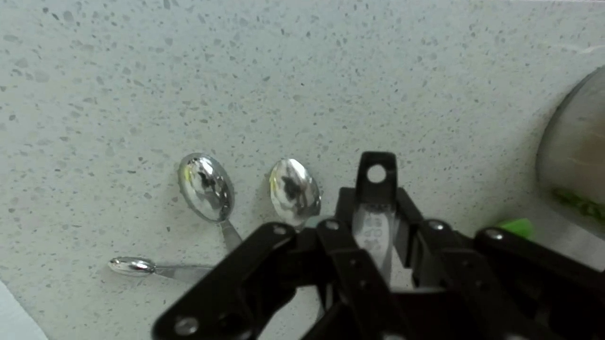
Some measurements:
the metal measuring spoon at <373, 231> further from lens than the spot at <571, 102> -> No
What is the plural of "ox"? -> The plural of "ox" is "oxen".
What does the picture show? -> It shows a black gripper above metal spoons on a light speckled surface.
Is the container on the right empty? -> No, there is something green in it.
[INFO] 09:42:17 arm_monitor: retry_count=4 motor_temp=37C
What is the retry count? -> The retry count is 4.
Say the depth of the spot at <233, 195>. Answer in cm. Use a full sentence. -> The spot at <233, 195> lies at roughly 22.8 cm from the camera.
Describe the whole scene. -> A black gripper reaches in from the bottom over a pale speckled countertop, where shiny metal spoons are lying. On the right is a rounded container with something green in it, and a bright green object sits near the gripper. A white item is partly visible in the bottom left corner.
